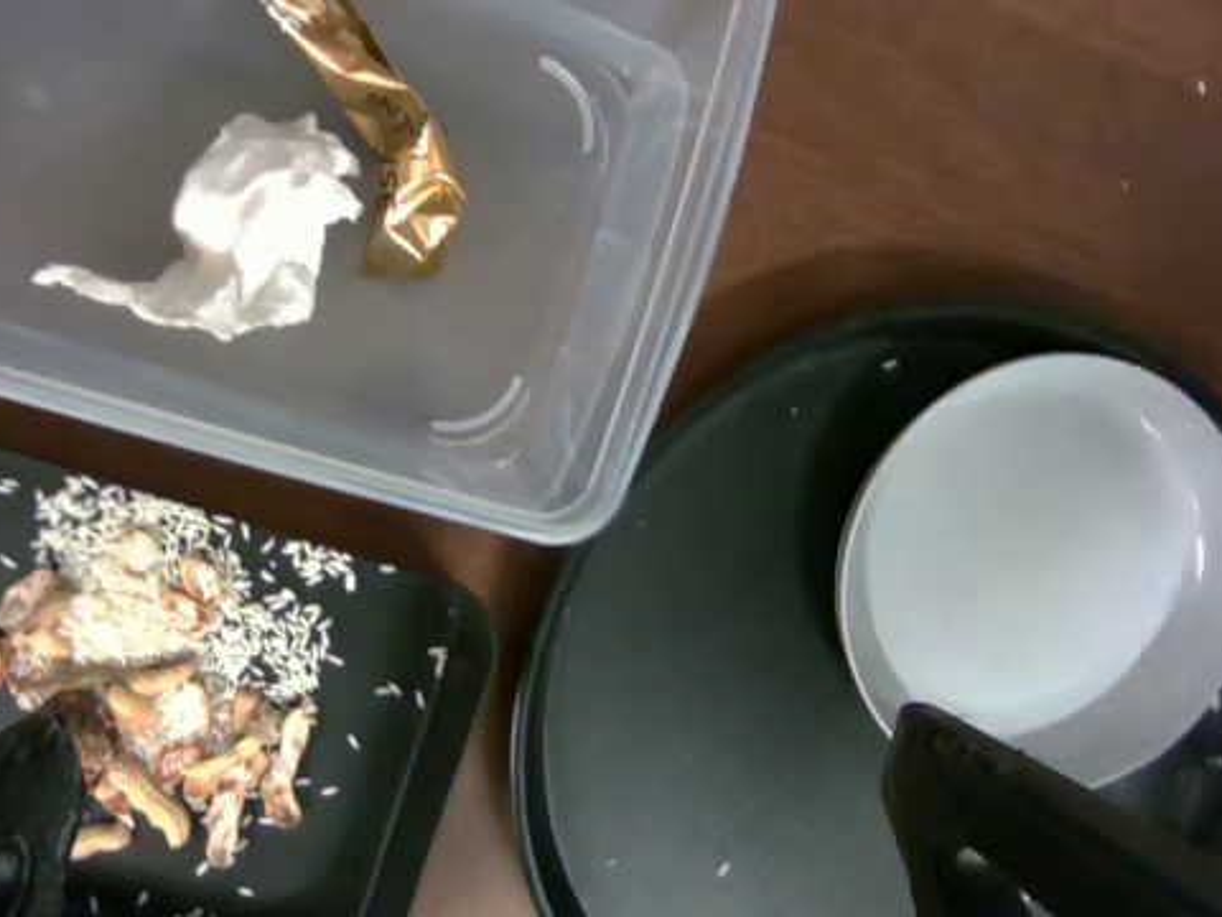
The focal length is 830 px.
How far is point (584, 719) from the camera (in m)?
0.344
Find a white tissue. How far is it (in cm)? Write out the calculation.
Location: (266, 194)
Edges: (143, 318), (350, 156)
Size in pixels = sqrt((350 - 143)^2 + (318 - 156)^2) = 263 px
True size: about 8.9 cm
Distance = focal length * true size / size in pixels = 830 * 8.9 / 263 = 28.1 cm
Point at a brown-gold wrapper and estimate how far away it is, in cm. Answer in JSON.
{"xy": [418, 182], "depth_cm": 28.5}
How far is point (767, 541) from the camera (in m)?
0.346
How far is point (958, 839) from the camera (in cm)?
8.2
